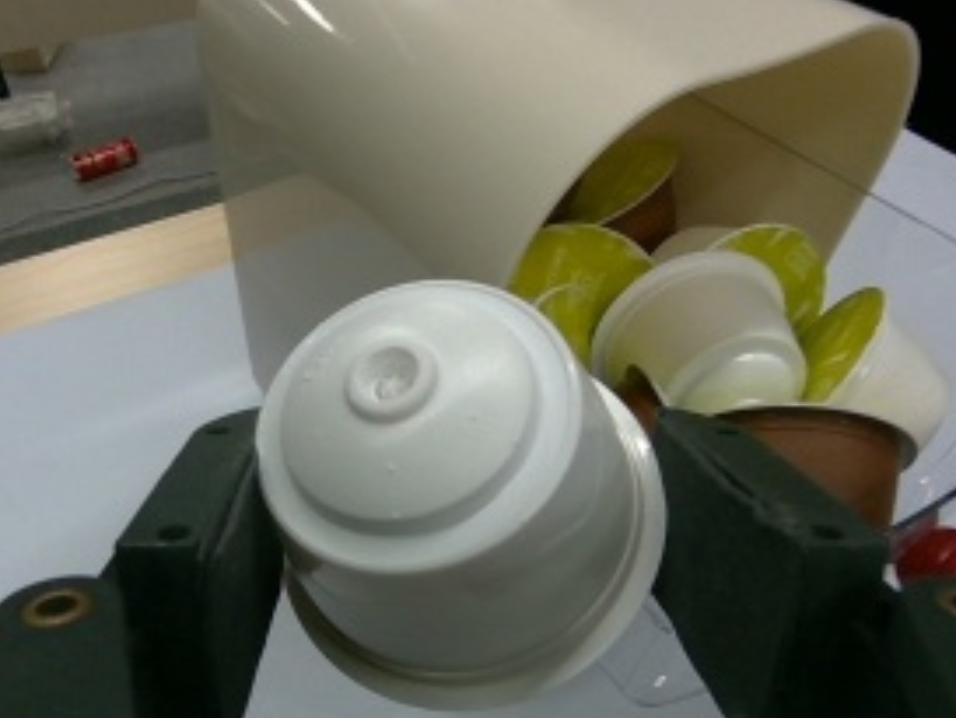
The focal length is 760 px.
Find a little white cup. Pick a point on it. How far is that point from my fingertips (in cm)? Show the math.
Where the fingertips would meet: pixel (467, 460), depth: about 11.4 cm
Little white cup: pixel (695, 330), depth: about 17.9 cm
Ahead = object depth - fingertip depth = 17.9 - 11.4 = 6.5 cm
Right of the fingertips: about 5.9 cm
Down from the fingertips: about -2.6 cm
Total distance = sqrt(ahead^2 + right^2 + down^2) = sqrt(6.5^2 + 5.9^2 + (-2.6)^2) = 9.2 cm
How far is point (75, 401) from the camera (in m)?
0.362
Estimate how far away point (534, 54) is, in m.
0.146
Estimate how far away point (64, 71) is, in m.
2.031
